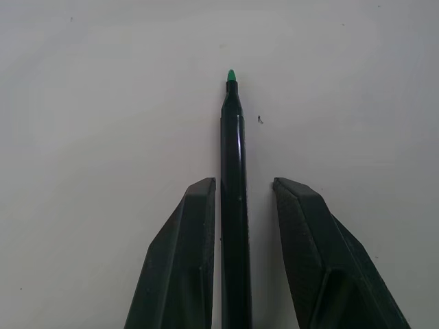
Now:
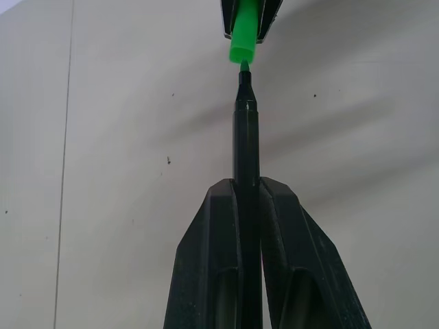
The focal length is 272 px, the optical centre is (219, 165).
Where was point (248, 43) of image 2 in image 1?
moved
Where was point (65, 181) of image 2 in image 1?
out of view
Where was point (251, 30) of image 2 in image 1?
moved
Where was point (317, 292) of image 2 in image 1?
on the gripper
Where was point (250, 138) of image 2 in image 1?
moved
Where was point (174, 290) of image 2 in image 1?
on the gripper
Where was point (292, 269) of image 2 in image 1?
on the gripper
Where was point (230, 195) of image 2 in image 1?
on the gripper
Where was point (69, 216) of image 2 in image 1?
out of view
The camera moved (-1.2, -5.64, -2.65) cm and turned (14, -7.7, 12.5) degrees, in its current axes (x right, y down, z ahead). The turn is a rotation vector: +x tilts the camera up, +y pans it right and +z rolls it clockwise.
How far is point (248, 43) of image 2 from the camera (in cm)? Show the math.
In image 1: it moved, so can't triangulate
Estimated depth ~ 10.5 cm
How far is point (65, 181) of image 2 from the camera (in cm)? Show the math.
In image 1: out of view, so can't triangulate
Estimated depth ~ 27.0 cm
